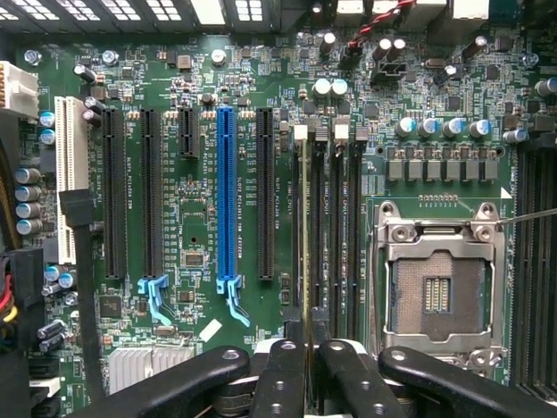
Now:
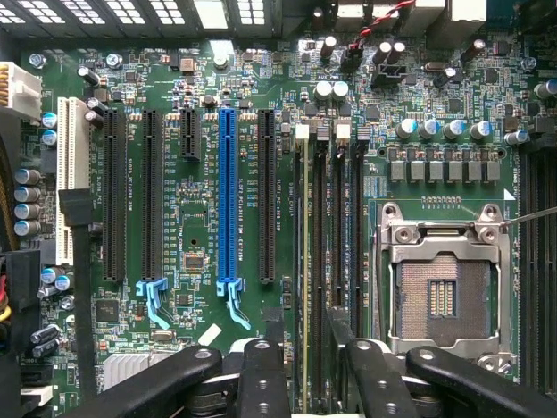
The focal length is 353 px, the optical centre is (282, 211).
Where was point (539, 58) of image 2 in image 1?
[541, 54]
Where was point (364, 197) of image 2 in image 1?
[362, 196]
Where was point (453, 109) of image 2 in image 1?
[453, 107]
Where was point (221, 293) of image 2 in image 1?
[221, 291]
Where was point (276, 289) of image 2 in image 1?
[275, 286]
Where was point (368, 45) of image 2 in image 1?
[368, 41]
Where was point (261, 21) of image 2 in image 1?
[259, 18]
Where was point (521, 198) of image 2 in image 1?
[518, 197]
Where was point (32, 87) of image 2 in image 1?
[28, 85]
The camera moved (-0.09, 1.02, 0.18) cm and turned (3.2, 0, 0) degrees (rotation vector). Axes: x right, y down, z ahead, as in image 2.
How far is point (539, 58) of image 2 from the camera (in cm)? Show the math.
Match in image 1: (541, 54)
Lens distortion: small
Without the rotation = (541, 54) rotated by (-3.2, 0, 0) degrees = (535, 77)
Shift in y = 77 - 58 = 19 px
Pixels from centre = 77 - 211 = -134 px
Depth = (focal length × move down - pixels from centre × move ahead) / shift = (353 × 1.02 - (-134) × 0.18) / 19 = (360.06 - (-24.12)) / 19 = 384.18 / 19 = 20.2 cm
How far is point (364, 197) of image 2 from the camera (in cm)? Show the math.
Match in image 1: (362, 196)
Lens distortion: small
Without the rotation = (362, 196) rotated by (-3.2, 0, 0) degrees = (362, 216)
Shift in y = 216 - 197 = 19 px
Pixels from centre = 216 - 211 = 5 px
Depth = (focal length × move down - pixels from centre × move ahead) / shift = (353 × 1.02 - 5 × 0.18) / 19 = (360.06 - 0.9) / 19 = 359.16 / 19 = 18.9 cm
